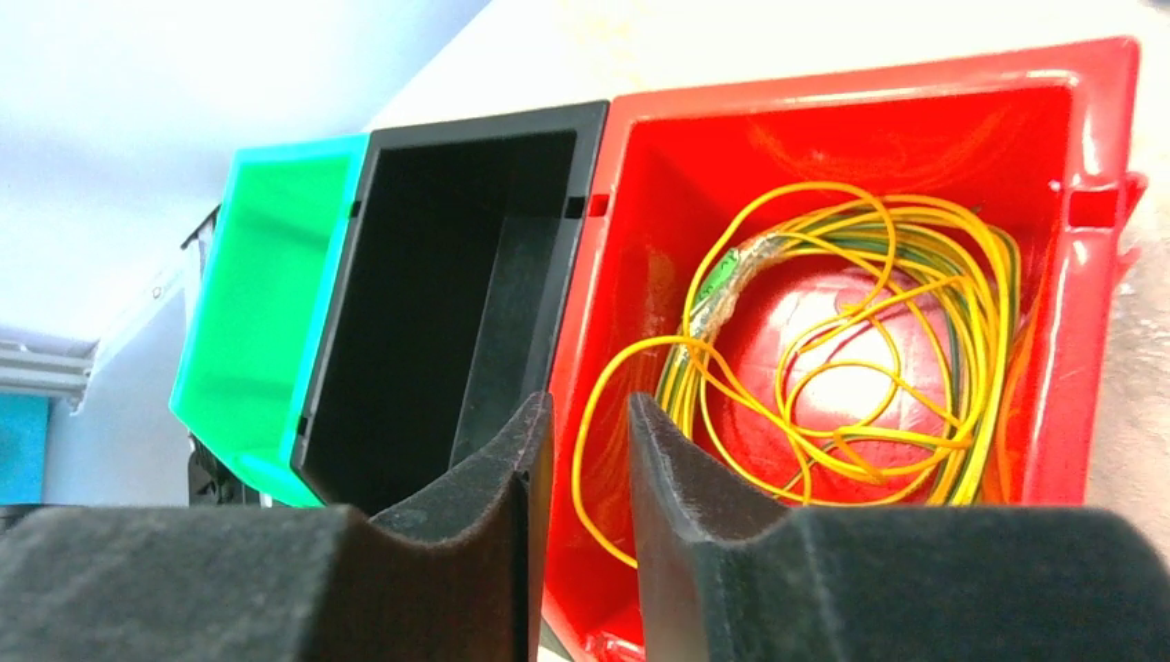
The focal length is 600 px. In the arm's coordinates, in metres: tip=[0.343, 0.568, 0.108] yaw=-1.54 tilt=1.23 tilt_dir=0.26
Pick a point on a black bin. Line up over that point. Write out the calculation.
Black bin: at (473, 189)
Going straight down, the gripper lands at: (718, 434)
Offset right in the image ≈ -0.089 m
Offset up in the image ≈ 0.107 m
Image right, in the arm's axes = (cos(yaw), sin(yaw)) = (cos(-1.54), sin(-1.54)) = (0.031, -1.000)
Image up, in the arm's axes = (-sin(yaw), cos(yaw)) = (1.000, 0.031)
Move = offset right × image right + offset up × image up = -0.089 × (0.031, -1.000) + 0.107 × (1.000, 0.031) = (0.104, 0.092) m
New position = tip + move = (0.343, 0.568) + (0.104, 0.092) = (0.447, 0.660) m
Distance to move = √(0.104² + 0.092²) = 0.139 m
Lined up to begin with (within 0.02 m)? 0.139 ≥ 0.02, so no
